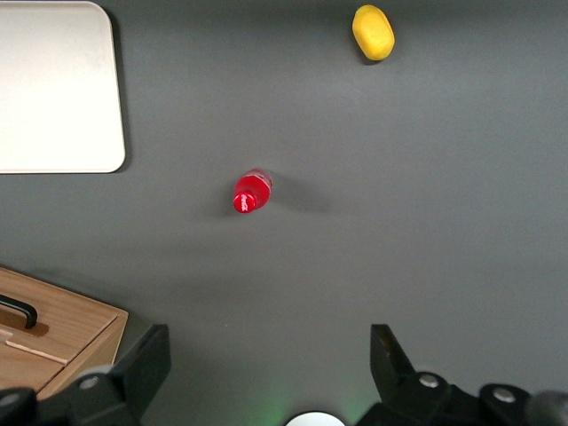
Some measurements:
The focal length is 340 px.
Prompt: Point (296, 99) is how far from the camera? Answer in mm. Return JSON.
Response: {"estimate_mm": 581}

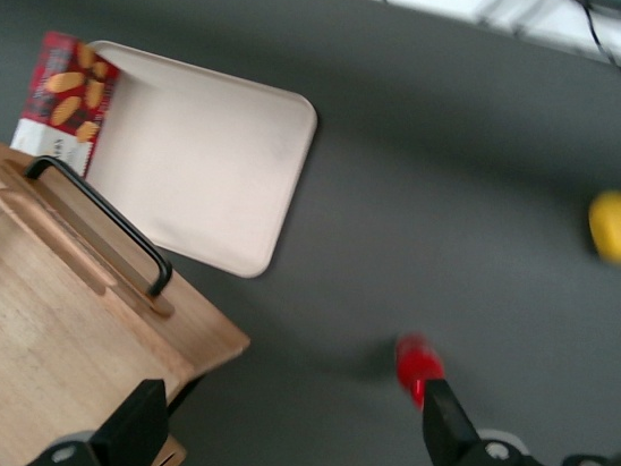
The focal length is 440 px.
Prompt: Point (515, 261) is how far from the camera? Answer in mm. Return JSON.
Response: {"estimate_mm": 584}

